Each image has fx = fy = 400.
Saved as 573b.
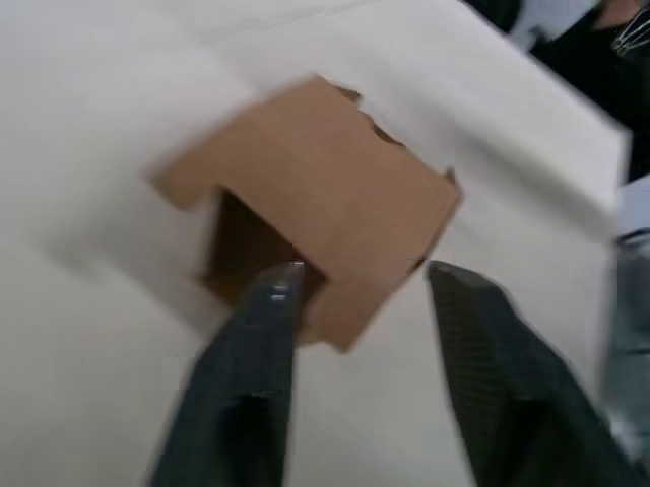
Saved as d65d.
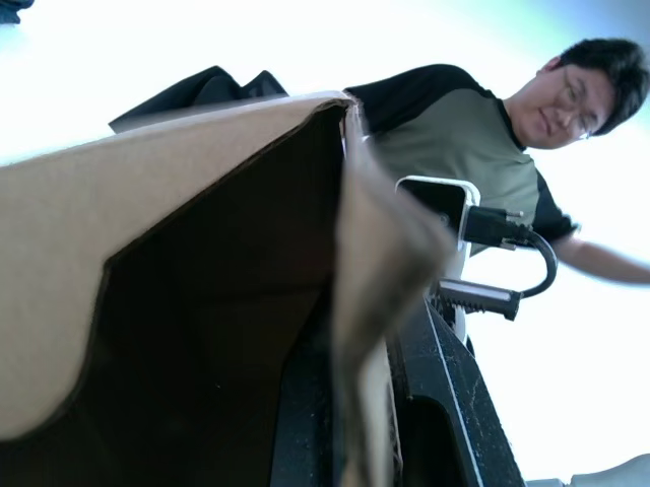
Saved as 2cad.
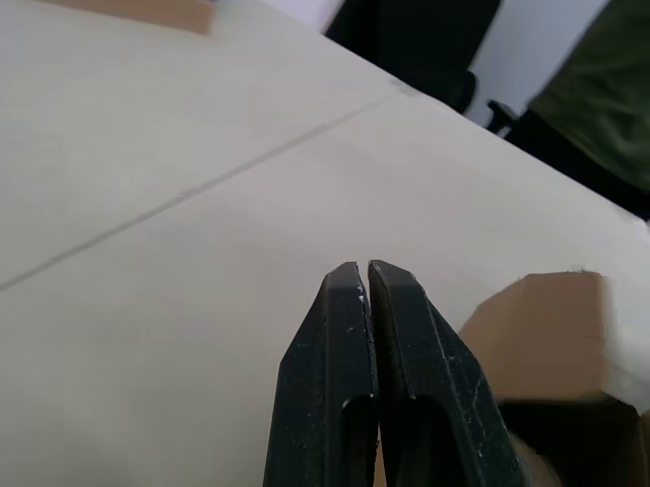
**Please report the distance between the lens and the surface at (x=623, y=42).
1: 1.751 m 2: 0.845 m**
2: 0.845 m

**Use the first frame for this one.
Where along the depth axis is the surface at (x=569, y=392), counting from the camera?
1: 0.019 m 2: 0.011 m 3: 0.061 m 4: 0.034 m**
3: 0.061 m

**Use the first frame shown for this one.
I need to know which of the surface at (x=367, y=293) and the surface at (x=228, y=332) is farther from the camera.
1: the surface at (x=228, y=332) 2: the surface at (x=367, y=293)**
2: the surface at (x=367, y=293)

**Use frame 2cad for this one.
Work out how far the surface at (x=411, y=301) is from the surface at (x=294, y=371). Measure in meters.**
0.025 m

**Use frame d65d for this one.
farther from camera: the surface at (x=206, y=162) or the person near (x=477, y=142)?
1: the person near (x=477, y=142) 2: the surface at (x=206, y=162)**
1: the person near (x=477, y=142)

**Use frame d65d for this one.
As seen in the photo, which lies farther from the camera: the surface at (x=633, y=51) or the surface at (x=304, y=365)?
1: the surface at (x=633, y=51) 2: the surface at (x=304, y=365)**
1: the surface at (x=633, y=51)

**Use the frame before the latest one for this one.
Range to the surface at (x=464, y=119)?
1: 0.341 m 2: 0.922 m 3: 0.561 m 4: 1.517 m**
2: 0.922 m

